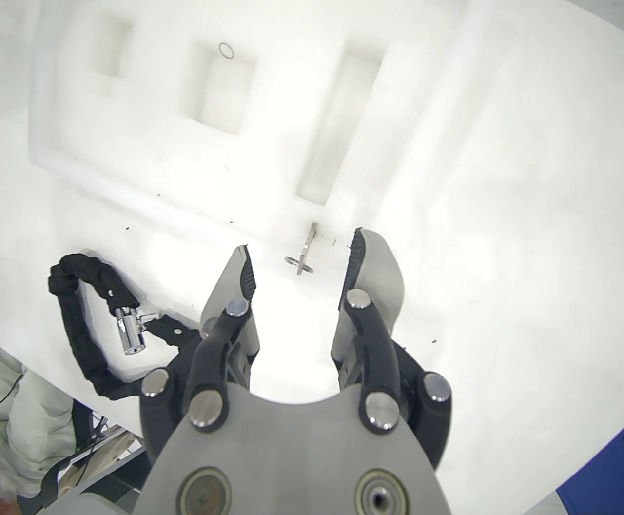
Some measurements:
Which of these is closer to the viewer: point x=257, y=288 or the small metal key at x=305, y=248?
the small metal key at x=305, y=248
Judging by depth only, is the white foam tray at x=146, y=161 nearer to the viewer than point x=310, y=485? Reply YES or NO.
NO
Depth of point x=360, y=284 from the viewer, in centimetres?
~9.2 cm
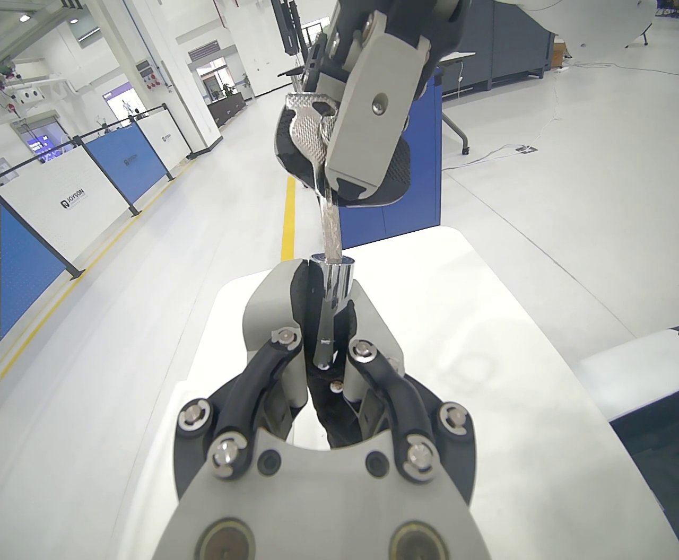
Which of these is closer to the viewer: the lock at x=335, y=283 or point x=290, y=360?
point x=290, y=360
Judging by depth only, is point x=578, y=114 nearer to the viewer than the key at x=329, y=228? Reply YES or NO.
NO
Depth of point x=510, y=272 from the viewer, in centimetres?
~116.2 cm
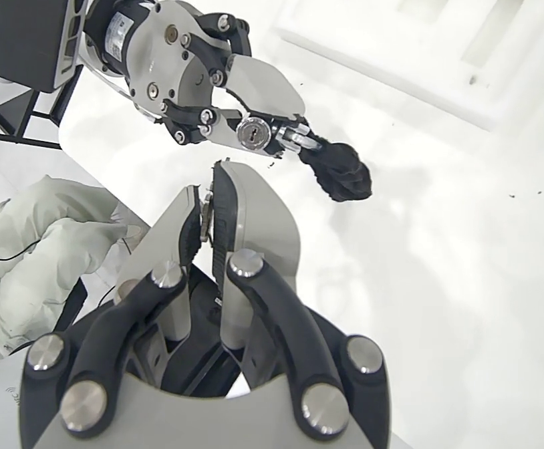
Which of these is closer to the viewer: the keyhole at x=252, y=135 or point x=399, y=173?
the keyhole at x=252, y=135
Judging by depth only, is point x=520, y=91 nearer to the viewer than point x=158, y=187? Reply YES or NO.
YES
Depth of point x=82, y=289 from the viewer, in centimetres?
~87.1 cm
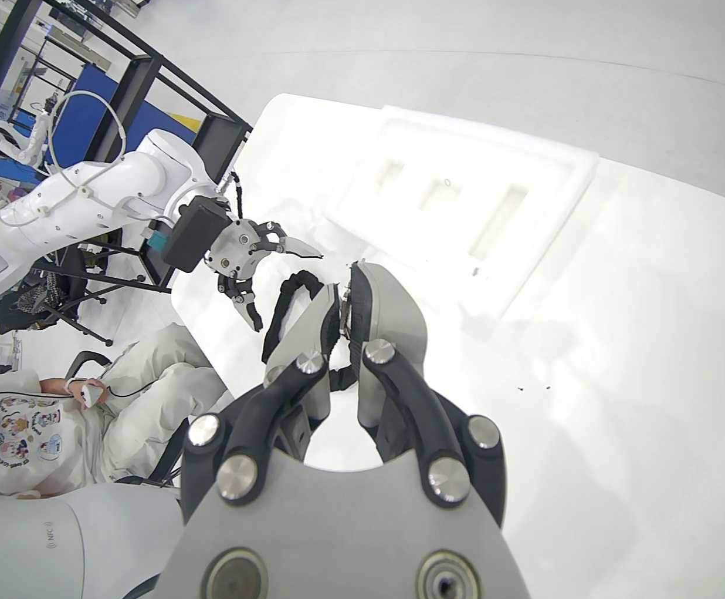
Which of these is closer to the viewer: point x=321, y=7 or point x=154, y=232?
point x=154, y=232
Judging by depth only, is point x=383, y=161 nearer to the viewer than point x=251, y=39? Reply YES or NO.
YES
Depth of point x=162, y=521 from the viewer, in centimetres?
~45.6 cm
